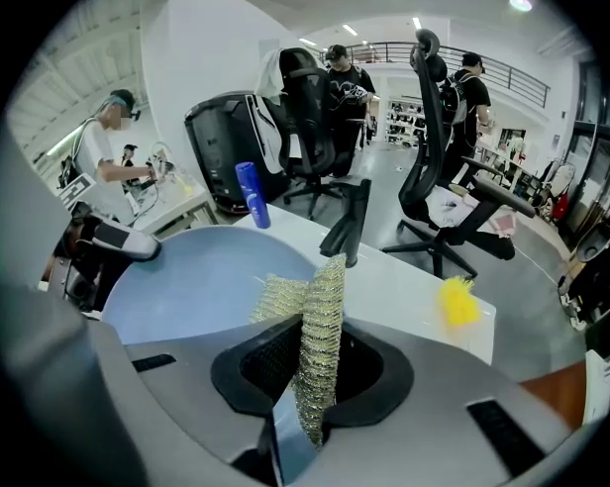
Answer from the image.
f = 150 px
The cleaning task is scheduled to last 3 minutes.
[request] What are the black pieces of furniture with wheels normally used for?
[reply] sitting on at a desk
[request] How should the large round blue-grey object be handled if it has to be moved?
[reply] grip its rim and keep it level
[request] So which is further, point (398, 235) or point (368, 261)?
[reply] That would be point (398, 235).
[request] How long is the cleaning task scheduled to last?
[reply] 3 minutes
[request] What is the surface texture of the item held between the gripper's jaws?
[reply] rough, ridged and woven
